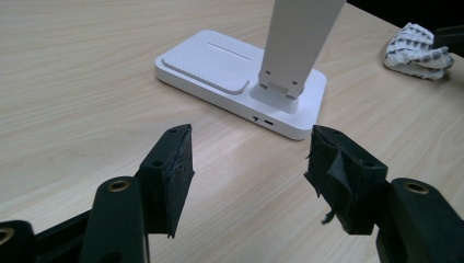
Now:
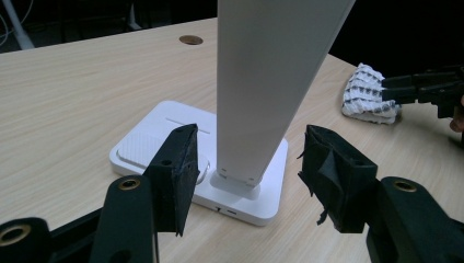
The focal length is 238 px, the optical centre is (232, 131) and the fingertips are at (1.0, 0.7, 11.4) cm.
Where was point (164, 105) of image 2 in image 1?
[206, 33]
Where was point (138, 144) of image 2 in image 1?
[182, 56]
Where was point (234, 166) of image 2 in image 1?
[280, 71]
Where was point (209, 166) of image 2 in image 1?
[248, 83]
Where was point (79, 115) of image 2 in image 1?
[126, 34]
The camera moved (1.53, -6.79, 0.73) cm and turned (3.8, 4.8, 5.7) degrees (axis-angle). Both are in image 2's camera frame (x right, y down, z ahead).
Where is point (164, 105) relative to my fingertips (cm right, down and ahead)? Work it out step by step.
In image 1: (206, 33)
Lens distortion: small
With the camera's turn undone = (206, 33) rotated by (-3.8, -4.8, -5.7) degrees = (178, 54)
Parallax in y = 54 - 105 = -51 px
Pixels from centre = 54 - 131 = -77 px
Depth = (focal length * move down - pixels from centre * move ahead) / parallax = (238 * (-6.79) - (-77) * 0.73) / (-51) = (-1616.02 - (-56.21)) / (-51) = -1559.81 / (-51) = 30.6 cm
Right of the camera = (x - centre x) * depth / focal length = (164 - 232) * 30.6 / 238 = -8.7 cm
Down from the camera = (y - centre y) * depth / focal length = (105 - 131) * 30.6 / 238 = -3.3 cm
From the fingertips = (right, down, depth) - fingertips = (-8.7, -3.3, 30.6) - (1.0, 0.7, 11.4) = (-9.7, -4.0, 19.2) cm
If I closed now, would that point be between the fingertips? no
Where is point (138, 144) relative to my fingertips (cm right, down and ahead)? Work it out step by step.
In image 1: (182, 56)
Lens distortion: small
With the camera's turn undone = (182, 56) rotated by (-3.8, -4.8, -5.7) degrees = (155, 78)
Parallax in y = 78 - 144 = -66 px
Pixels from centre = 78 - 131 = -53 px
Depth = (focal length * move down - pixels from centre * move ahead) / parallax = (238 * (-6.79) - (-53) * 0.73) / (-66) = (-1616.02 - (-38.69)) / (-66) = -1577.33 / (-66) = 23.9 cm
Right of the camera = (x - centre x) * depth / focal length = (138 - 232) * 23.9 / 238 = -9.4 cm
Down from the camera = (y - centre y) * depth / focal length = (144 - 131) * 23.9 / 238 = 1.3 cm
From the fingertips = (right, down, depth) - fingertips = (-9.4, 1.3, 23.9) - (1.0, 0.7, 11.4) = (-10.4, 0.6, 12.5) cm
If I closed now, would that point be between the fingertips? no
